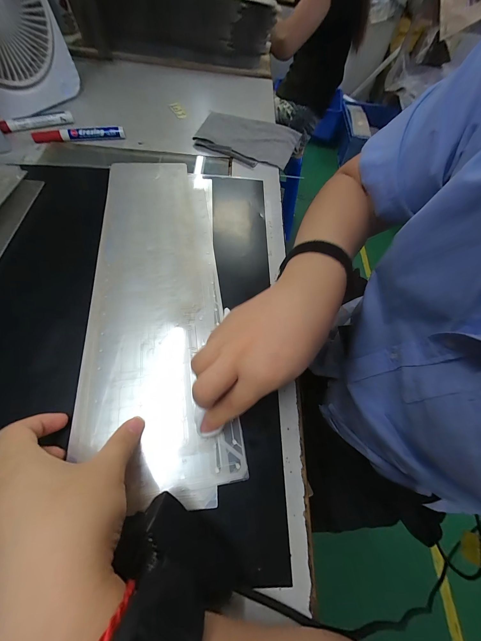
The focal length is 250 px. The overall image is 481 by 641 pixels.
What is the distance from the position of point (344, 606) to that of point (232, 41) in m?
1.11

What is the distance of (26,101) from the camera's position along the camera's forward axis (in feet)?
1.44

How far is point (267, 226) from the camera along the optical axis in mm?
362

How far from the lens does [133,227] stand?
342 millimetres

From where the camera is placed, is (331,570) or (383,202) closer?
(383,202)

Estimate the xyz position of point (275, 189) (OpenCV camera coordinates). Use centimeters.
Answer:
(5.6, -20.8, 40.3)

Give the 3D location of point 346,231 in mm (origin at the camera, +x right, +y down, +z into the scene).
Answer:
(131, -110, 311)

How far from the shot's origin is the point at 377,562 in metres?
0.39

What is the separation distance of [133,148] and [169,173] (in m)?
0.10

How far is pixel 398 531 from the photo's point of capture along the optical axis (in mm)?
413

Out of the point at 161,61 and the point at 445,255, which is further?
the point at 161,61

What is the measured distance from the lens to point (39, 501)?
13.1 cm

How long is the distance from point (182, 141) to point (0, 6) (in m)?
0.28

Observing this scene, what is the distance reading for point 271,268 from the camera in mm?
322

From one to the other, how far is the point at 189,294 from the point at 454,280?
0.847 ft

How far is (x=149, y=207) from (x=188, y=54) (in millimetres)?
575

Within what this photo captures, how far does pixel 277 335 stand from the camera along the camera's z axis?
0.596 feet

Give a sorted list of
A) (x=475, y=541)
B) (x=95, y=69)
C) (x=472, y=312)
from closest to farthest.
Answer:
(x=472, y=312) < (x=475, y=541) < (x=95, y=69)

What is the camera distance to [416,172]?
0.25 m

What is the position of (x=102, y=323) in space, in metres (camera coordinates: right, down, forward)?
(-0.145, 0.003, 0.265)

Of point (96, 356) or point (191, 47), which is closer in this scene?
point (96, 356)

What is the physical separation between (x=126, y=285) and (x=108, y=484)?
0.20 metres

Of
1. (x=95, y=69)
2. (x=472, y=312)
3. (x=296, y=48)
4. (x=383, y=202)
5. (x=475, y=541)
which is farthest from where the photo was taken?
(x=296, y=48)
